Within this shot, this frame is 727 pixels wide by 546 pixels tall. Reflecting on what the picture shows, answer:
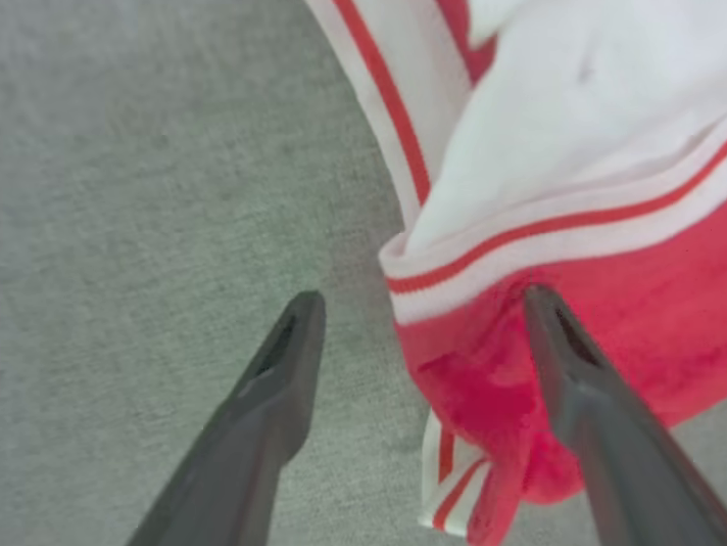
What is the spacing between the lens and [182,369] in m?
0.139

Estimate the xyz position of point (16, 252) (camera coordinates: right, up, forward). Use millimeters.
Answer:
(-81, 5, 126)

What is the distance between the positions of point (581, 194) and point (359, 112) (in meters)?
0.053

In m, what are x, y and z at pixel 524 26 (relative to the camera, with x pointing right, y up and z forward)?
(0.030, 0.047, 0.088)

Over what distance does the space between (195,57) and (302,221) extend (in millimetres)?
42

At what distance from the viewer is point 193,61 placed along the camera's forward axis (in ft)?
0.350

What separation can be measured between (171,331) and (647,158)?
12.3cm

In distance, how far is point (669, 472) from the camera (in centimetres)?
6.0

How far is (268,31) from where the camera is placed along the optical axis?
10.4cm

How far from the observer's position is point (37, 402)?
0.144m

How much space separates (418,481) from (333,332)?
0.056m

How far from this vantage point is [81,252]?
12.5 cm

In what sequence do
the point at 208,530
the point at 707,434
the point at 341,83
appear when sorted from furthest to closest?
the point at 707,434, the point at 341,83, the point at 208,530

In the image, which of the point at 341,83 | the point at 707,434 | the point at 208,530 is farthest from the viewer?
the point at 707,434

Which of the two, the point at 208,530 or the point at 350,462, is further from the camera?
the point at 350,462

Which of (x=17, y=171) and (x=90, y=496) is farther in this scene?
(x=90, y=496)

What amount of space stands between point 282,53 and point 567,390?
0.087 meters

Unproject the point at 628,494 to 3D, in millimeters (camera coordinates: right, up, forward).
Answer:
(34, -29, 64)

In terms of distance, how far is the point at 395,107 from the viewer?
0.106m

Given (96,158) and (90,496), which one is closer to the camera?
(96,158)

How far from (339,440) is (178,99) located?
3.88 inches

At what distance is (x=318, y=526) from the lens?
0.530ft

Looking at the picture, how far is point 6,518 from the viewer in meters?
0.161
